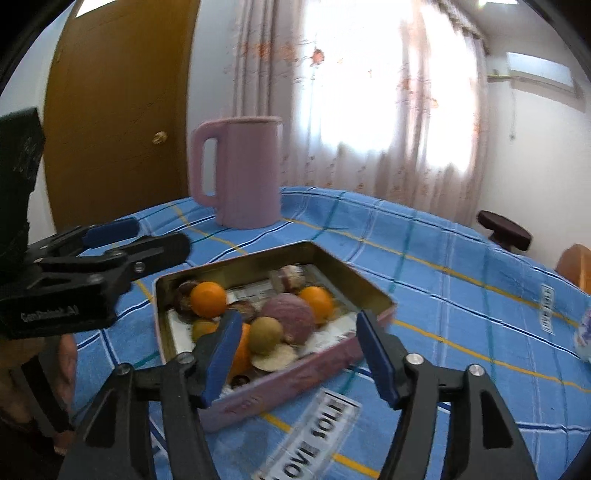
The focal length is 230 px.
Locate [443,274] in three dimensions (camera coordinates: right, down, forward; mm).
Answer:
(233, 32, 308)

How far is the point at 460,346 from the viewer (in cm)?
18.8

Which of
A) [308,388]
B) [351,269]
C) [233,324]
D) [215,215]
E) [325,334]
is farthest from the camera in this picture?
[215,215]

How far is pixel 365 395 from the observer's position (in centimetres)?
15.3

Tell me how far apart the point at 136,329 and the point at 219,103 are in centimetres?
90.8

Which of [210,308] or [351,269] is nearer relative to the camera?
[210,308]

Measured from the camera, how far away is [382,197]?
1.359 m

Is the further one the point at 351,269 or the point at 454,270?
the point at 454,270

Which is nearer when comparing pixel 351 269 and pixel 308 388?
pixel 308 388

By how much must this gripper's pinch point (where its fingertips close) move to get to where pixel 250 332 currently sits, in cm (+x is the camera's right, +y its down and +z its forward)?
(-3.6, 2.1, 2.7)

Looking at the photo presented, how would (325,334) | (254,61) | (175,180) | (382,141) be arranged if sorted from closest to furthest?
(325,334) < (254,61) < (175,180) < (382,141)

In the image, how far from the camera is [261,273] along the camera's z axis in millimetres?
276

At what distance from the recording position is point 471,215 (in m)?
1.827

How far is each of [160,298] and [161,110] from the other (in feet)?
3.261

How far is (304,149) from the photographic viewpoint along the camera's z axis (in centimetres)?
101.5

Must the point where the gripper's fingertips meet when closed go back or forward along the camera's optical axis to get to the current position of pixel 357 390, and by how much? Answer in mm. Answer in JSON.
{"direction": "forward", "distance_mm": 29}

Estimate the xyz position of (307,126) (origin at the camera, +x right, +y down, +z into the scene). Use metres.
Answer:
(0.046, -0.618, 0.968)

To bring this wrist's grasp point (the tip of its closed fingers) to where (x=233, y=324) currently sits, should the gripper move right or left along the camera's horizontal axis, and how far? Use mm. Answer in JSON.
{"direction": "left", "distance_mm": 32}

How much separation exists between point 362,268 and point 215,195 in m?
0.304

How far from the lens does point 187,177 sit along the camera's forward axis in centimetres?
95.2

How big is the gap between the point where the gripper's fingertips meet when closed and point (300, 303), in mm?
57

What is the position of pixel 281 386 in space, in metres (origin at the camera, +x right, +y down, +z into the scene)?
(-0.011, 0.088, 0.134)

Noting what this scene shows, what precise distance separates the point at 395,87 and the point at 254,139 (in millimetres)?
1233

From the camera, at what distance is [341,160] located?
1169 millimetres

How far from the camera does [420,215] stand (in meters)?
0.378

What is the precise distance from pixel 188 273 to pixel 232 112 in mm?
846

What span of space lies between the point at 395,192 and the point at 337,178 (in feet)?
1.343
